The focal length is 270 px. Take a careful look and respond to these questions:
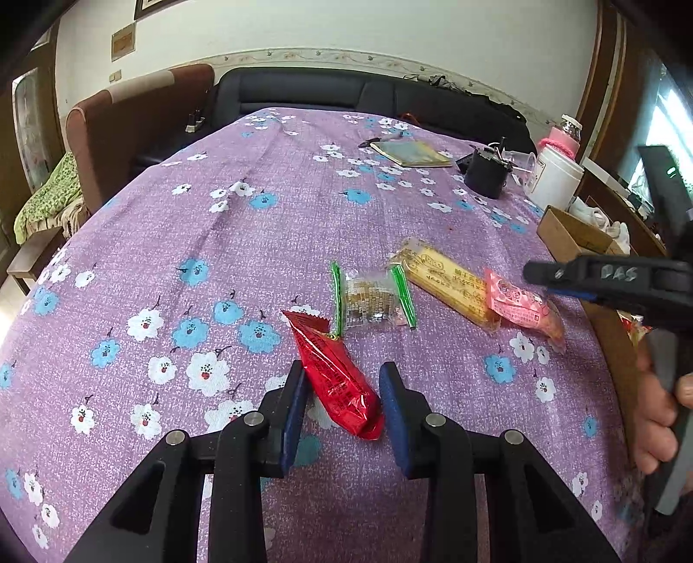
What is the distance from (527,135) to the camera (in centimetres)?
102.1

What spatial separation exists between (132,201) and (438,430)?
313 mm

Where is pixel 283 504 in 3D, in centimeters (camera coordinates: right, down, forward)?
(-2.5, 8.7, 8.6)

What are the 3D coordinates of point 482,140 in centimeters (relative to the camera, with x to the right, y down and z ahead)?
(75.4, -84.6, 109.8)

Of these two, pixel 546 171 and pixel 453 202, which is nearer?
pixel 453 202

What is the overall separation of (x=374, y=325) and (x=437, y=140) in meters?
0.454

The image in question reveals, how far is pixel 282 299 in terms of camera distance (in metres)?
0.156

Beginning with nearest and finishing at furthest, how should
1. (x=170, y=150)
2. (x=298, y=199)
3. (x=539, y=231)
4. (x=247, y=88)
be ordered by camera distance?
(x=298, y=199) < (x=539, y=231) < (x=170, y=150) < (x=247, y=88)

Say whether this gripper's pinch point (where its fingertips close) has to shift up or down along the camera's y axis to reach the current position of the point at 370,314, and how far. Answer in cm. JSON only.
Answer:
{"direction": "up", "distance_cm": 2.6}

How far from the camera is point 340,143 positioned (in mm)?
349

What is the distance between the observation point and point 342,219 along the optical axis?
0.701 feet

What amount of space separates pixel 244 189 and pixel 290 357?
6.90 inches

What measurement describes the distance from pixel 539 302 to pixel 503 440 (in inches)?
5.47

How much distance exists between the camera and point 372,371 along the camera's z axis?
133mm

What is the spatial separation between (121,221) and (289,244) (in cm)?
17.4

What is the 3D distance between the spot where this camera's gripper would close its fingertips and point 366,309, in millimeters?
35

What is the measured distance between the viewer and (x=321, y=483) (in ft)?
0.312

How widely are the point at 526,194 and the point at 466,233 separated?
26.3cm

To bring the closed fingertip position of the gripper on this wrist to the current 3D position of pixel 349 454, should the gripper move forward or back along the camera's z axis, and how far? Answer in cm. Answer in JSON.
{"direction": "back", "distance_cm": 2.5}

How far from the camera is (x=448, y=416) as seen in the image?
12.1 centimetres

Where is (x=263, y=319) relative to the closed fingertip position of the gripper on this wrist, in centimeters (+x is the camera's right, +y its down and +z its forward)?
(-4.4, -2.3, 1.4)

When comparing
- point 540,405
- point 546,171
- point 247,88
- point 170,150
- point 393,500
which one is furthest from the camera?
point 247,88

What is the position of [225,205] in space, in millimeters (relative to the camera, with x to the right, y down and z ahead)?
(-101, -81, 206)

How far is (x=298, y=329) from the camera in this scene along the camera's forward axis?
0.125m

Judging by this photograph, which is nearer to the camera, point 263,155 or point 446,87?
point 263,155

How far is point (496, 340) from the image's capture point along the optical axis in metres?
0.157

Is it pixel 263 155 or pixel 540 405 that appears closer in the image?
pixel 540 405
